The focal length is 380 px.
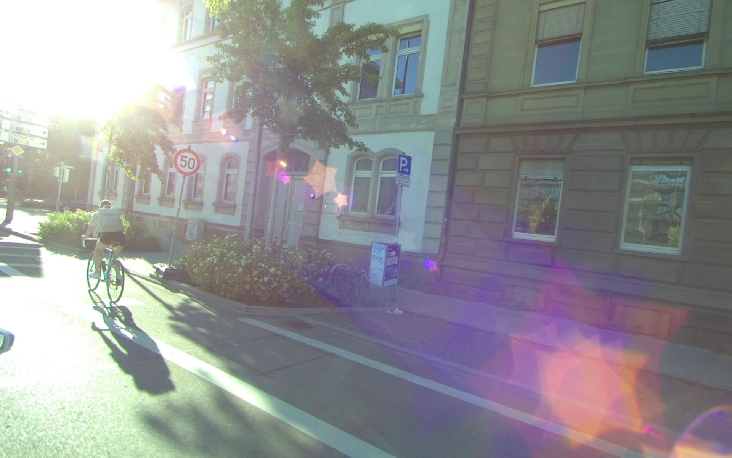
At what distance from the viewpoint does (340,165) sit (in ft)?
41.5

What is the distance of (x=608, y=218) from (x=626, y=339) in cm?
249

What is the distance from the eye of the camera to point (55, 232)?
11819 millimetres

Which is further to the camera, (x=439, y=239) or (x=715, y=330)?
(x=439, y=239)

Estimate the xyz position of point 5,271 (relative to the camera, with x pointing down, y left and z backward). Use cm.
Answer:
(60, 700, -727)

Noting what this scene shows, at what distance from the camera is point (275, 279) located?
703cm

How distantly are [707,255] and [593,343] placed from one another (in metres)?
3.02

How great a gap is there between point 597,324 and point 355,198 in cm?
751

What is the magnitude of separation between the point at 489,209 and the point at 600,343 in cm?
401

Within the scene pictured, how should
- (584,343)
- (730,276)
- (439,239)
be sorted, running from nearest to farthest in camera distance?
(584,343)
(730,276)
(439,239)

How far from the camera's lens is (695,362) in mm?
6116

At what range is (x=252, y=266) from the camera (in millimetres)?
7305

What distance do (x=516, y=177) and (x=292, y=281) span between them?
6055mm

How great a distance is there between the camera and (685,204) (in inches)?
300

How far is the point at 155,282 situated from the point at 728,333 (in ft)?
37.6

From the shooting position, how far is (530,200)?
933 cm

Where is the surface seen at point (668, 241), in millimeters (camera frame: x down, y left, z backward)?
(34, -6258, -7817)

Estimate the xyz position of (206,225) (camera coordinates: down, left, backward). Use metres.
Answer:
(-0.58, 7.14, -16.64)

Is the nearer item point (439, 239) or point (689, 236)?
point (689, 236)

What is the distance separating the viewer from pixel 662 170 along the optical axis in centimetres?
794

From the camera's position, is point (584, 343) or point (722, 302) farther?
point (722, 302)

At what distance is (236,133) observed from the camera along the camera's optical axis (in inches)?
621

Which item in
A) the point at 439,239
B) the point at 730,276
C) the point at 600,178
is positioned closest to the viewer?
the point at 730,276
